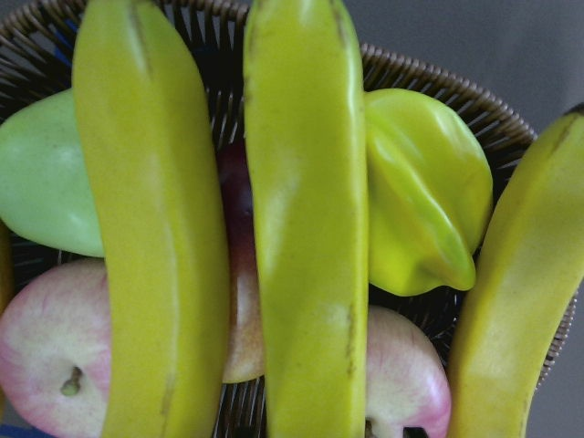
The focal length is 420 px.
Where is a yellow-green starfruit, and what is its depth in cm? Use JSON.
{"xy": [424, 192], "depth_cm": 14.6}
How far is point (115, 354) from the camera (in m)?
0.149
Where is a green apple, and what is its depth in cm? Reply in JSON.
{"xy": [46, 182], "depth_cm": 15.1}
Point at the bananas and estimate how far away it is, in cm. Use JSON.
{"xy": [306, 228], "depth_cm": 12.8}
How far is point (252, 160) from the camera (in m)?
0.124
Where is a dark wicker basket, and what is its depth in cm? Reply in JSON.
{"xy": [438, 87], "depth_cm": 16.9}
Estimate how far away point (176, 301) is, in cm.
13.6
